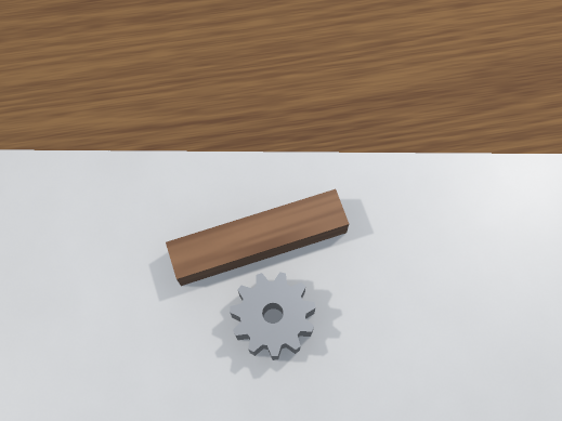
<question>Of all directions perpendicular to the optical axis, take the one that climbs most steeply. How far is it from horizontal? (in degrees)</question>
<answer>approx. 20°</answer>
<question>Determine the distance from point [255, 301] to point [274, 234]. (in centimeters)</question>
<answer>approx. 3.3 cm</answer>
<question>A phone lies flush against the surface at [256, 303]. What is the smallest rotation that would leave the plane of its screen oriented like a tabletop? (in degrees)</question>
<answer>approx. 0°</answer>
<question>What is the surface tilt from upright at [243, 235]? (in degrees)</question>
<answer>approx. 90°</answer>
